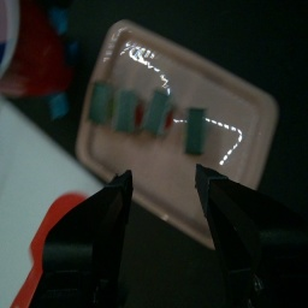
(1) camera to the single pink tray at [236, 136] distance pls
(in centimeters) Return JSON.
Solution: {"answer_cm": 22.1}
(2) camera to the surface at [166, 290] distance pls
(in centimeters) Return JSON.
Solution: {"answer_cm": 24.2}
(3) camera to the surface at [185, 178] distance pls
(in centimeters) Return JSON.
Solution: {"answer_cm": 23.3}
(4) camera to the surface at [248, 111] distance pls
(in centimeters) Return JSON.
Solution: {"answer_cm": 21.7}
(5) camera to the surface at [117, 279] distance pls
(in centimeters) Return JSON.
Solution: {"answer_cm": 10.4}
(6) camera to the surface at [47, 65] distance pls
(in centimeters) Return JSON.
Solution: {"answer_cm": 20.5}
